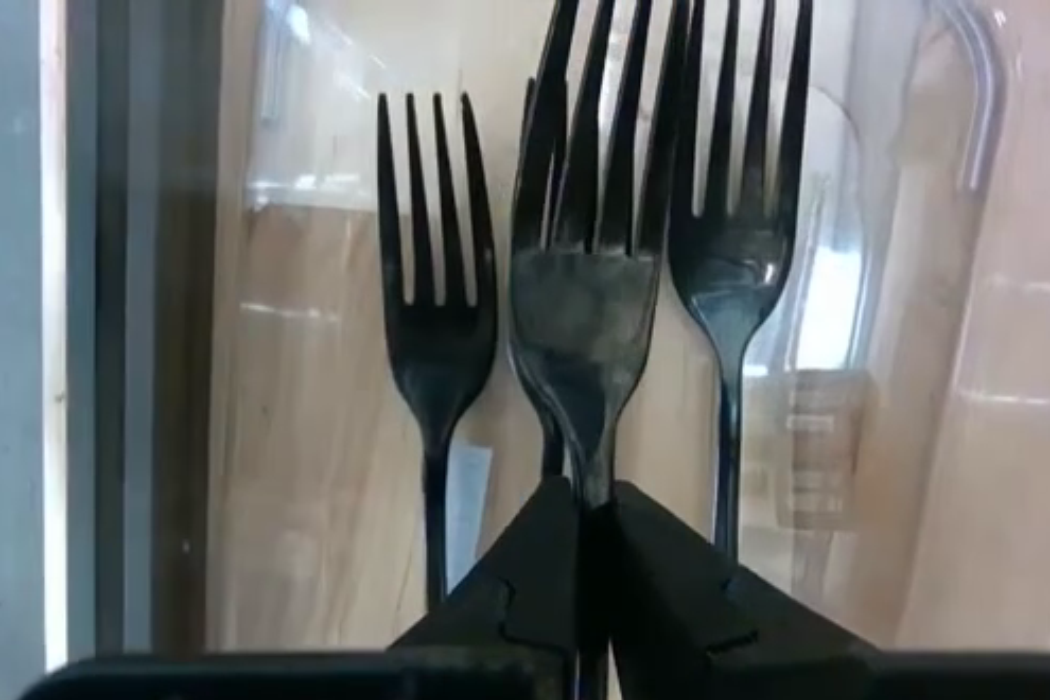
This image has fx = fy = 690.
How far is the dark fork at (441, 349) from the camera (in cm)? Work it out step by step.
Physical span ≈ 2.1 cm
Edge pixels: (388, 353), (492, 347)
Span in pixels = √((492 - 388)² + (353 - 347)²) = 104 px
Distance from the camera = focal length · physical span / span in pixels = 690 · 2.1 / 104 = 13.9 cm
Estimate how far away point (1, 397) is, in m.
0.152
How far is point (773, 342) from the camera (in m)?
0.137
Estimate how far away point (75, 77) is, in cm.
12.9
